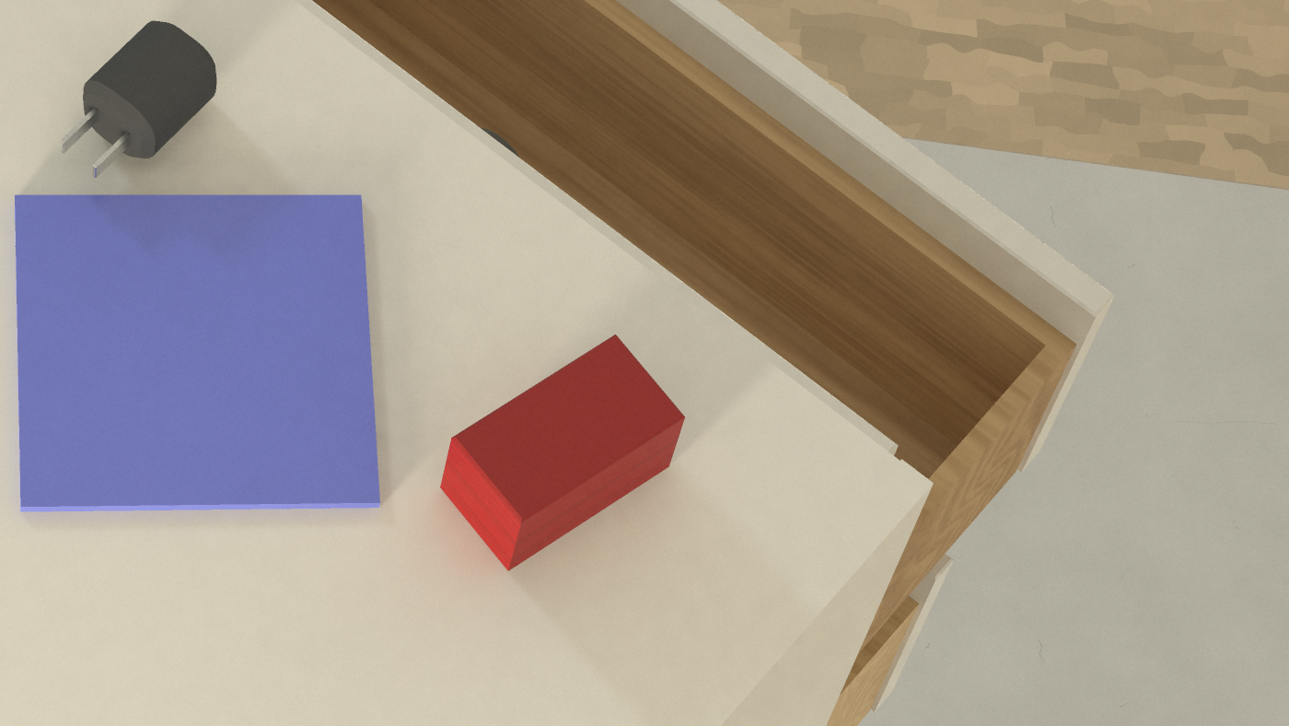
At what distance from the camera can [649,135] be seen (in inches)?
64.48

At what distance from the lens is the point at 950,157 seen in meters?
2.054

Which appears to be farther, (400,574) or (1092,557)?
(1092,557)

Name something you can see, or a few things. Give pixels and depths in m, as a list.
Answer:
- tile (193, 353): 1.310 m
- plug (145, 93): 1.322 m

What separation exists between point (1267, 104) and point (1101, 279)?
0.977 m

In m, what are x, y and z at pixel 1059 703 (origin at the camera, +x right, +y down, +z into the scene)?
(0.181, 0.149, 1.928)

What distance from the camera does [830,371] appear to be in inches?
65.17

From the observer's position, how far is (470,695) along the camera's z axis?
4.178ft

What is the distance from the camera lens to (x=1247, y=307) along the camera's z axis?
6.686ft

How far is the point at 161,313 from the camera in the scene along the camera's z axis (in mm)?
1314

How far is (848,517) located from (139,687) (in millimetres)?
218

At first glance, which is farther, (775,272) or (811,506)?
(775,272)

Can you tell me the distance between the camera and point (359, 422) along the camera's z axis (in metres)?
1.306

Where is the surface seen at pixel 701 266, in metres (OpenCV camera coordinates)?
(0.021, -0.036, 1.669)

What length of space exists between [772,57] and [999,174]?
0.494 metres

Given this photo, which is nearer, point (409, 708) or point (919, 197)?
point (409, 708)

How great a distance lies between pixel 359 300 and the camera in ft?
4.350

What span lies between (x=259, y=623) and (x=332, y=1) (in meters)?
0.478
